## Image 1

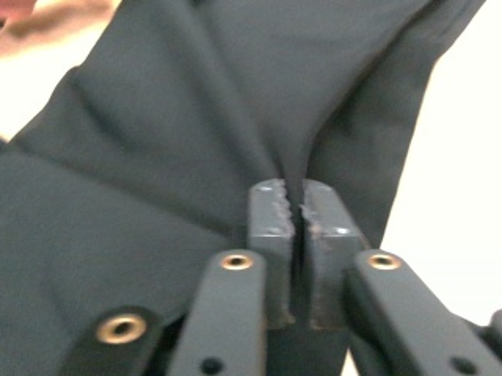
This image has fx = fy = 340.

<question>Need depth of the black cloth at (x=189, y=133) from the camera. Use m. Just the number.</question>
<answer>0.178</answer>
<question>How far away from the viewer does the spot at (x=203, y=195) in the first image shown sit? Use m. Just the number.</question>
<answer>0.166</answer>
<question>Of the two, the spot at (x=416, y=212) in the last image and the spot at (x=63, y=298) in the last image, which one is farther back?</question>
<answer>spot at (x=63, y=298) in the last image</answer>
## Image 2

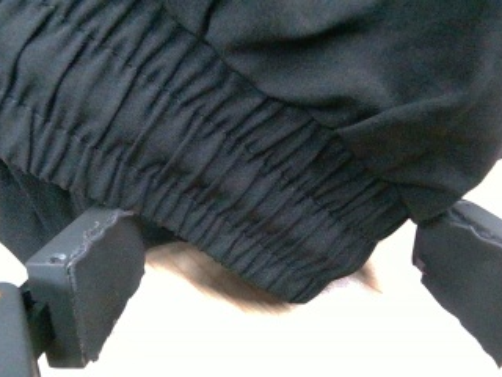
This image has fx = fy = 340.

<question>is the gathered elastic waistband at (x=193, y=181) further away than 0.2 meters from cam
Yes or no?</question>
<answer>no</answer>
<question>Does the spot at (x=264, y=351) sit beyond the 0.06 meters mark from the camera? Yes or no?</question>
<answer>yes</answer>
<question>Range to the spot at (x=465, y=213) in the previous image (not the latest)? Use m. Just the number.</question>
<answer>0.132</answer>
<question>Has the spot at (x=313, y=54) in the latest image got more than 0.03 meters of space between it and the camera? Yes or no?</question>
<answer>yes</answer>
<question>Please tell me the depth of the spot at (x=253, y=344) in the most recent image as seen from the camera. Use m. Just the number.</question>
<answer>0.116</answer>
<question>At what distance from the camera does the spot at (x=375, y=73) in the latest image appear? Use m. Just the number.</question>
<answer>0.076</answer>
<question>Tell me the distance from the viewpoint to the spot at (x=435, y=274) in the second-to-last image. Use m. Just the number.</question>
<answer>0.125</answer>
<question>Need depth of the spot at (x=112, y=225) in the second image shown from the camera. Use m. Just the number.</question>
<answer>0.075</answer>
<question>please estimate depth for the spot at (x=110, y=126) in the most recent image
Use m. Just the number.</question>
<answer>0.084</answer>
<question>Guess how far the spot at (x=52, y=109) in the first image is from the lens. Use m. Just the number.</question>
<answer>0.208</answer>
